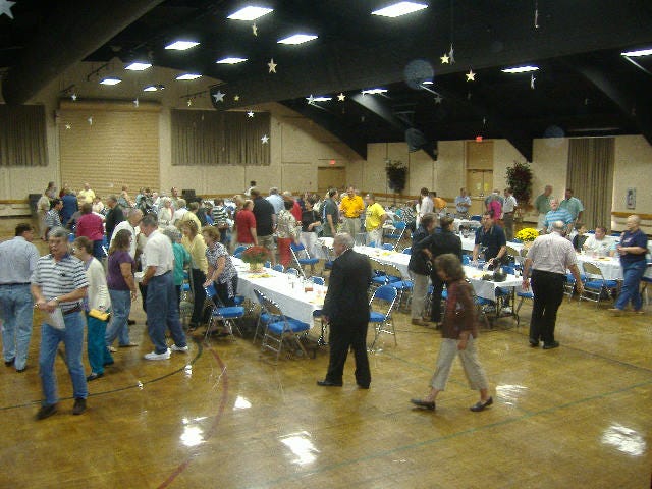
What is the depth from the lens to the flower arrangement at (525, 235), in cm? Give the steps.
Opposite edges: (515, 235), (539, 234)
True size across the line of sight ≈ 37.5 cm
Size in pixels = √((539 − 515)² + (235 − 234)²) = 24 px
Focal length ≈ 650 px
Distance from the camera = focal length × true size / size in pixels = 650 × 37.5 / 24 = 1015.6 cm
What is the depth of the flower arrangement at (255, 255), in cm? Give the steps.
Opposite edges: (242, 254), (268, 255)
True size across the line of sight ≈ 33.9 cm
Size in pixels = √((268 − 242)² + (255 − 254)²) = 26 px
Distance from the camera = focal length × true size / size in pixels = 650 × 33.9 / 26 = 847.5 cm
